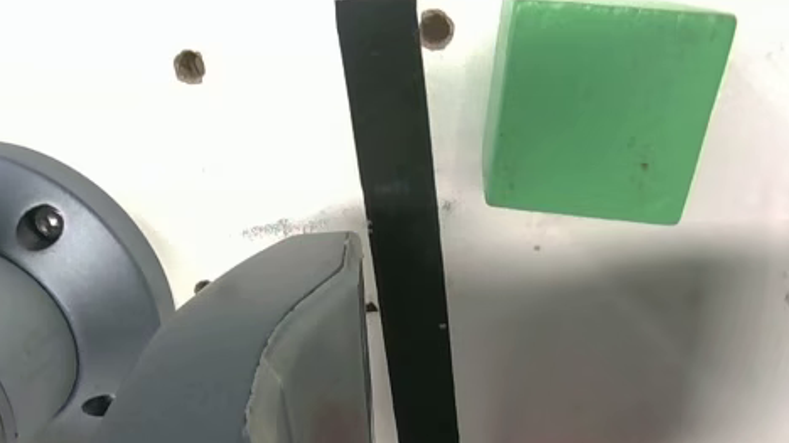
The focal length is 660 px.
Knock the green cube at <602, 95> into the straight black strip: which way does the straight black strip go on camera, right or left? Answer in JSON.
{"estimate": "left"}

Taking horizontal pixel position as a number rising toward the right, does the green cube at <602, 95> score lower than the straight black strip? Answer in JSON.
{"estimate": "no"}

